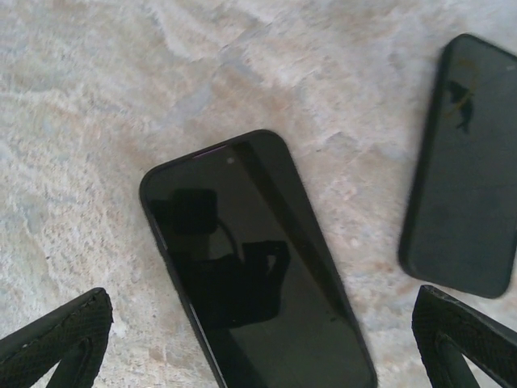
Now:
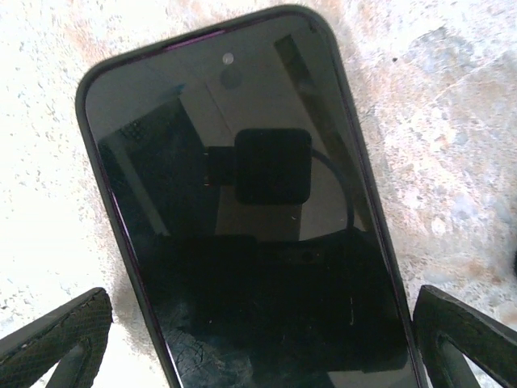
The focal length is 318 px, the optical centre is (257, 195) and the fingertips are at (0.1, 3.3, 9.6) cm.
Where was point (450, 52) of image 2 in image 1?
[345, 144]
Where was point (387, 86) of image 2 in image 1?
[316, 165]
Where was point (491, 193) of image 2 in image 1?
[379, 220]
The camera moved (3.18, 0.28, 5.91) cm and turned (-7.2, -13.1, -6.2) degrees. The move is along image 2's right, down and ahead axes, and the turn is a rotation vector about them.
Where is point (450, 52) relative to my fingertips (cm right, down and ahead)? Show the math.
Match in image 1: (345, 144)
Lens distortion: small
With the camera's turn undone = (345, 144) rotated by (7.2, 13.1, 6.2) degrees = (442, 110)
Shift in y = 110 − 52 = 58 px
Pixels from centre = 110 − 195 = -85 px
Depth = (focal length × move down − pixels from centre × move ahead) ÷ shift = (318 × 0.28 − (-85) × 5.91) ÷ 58 = (89.04 − (-502.35)) ÷ 58 = 591.39 ÷ 58 = 10.2 cm
Right of the camera ≈ 6.3 cm
Down from the camera ≈ -4.7 cm
Offset = (right, down, depth) − fingertips = (6.3, -4.7, 10.2) − (0.1, 3.3, 9.6) = (6.2, -8.0, 0.6) cm
Between the fingers? no
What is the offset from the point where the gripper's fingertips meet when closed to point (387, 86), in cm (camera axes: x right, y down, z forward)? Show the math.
Match in image 1: (316, 165)
Lens distortion: small
With the camera's turn undone = (316, 165) rotated by (7.2, 13.1, 6.2) degrees = (404, 131)
Shift in y = 131 − 86 = 45 px
Pixels from centre = 131 − 195 = -64 px
Depth = (focal length × move down − pixels from centre × move ahead) ÷ shift = (318 × 0.28 − (-64) × 5.91) ÷ 45 = (89.04 − (-378.24)) ÷ 45 = 467.28 ÷ 45 = 10.4 cm
Right of the camera = (x − centre x) × depth ÷ focal length = (387 − 257) × 10.4 ÷ 318 = 4.3 cm
Down from the camera = (y − centre y) × depth ÷ focal length = (86 − 195) × 10.4 ÷ 318 = -3.6 cm
Offset = (right, down, depth) − fingertips = (4.3, -3.6, 10.4) − (0.1, 3.3, 9.6) = (4.2, -6.9, 0.8) cm
Between the fingers? no
